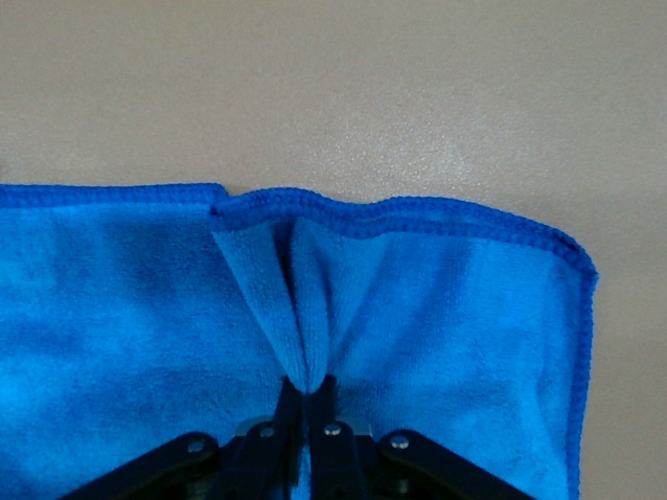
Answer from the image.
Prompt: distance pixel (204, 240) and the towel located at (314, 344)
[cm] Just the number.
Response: 5.2

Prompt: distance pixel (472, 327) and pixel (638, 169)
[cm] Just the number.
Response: 8.3

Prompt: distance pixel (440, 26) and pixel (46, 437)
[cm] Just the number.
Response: 20.2

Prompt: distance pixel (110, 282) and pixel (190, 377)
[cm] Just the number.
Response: 4.3

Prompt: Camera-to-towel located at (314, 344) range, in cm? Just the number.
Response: 13.6

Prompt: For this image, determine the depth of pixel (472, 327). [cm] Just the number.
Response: 14.3

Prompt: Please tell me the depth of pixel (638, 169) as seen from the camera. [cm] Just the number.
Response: 14.3

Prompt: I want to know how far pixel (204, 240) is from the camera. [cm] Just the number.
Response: 13.9

